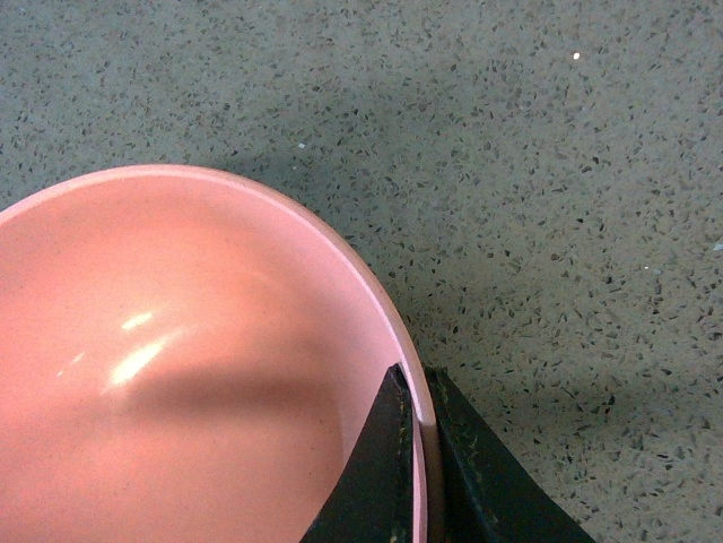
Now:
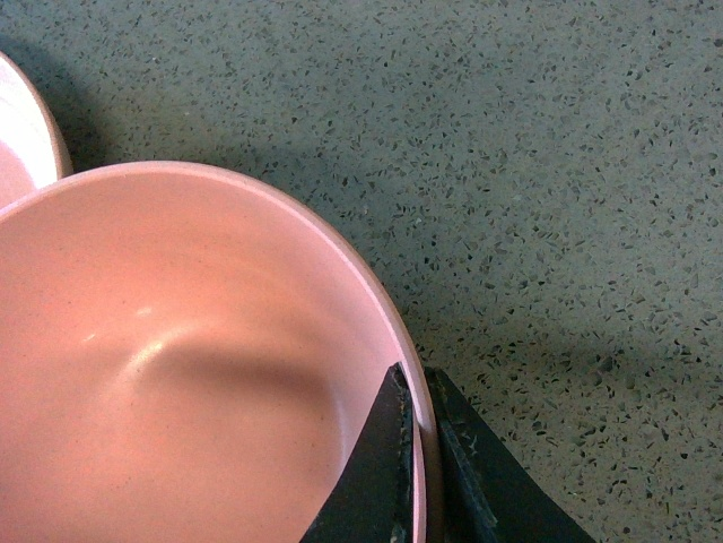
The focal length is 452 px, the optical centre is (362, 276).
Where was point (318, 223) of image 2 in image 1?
moved
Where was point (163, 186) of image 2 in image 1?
moved
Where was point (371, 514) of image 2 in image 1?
on the gripper
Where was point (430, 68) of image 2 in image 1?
out of view
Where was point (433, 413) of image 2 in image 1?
on the gripper
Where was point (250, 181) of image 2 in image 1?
moved
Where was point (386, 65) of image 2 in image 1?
out of view
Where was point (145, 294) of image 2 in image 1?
moved
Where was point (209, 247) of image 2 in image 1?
moved
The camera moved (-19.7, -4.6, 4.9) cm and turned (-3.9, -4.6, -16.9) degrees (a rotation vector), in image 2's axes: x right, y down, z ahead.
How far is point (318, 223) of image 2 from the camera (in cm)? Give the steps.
Same point in image 1: it moved, so can't triangulate
Estimated depth ≈ 8.8 cm
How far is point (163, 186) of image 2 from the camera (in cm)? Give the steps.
Same point in image 1: it moved, so can't triangulate
Estimated depth ≈ 9.9 cm
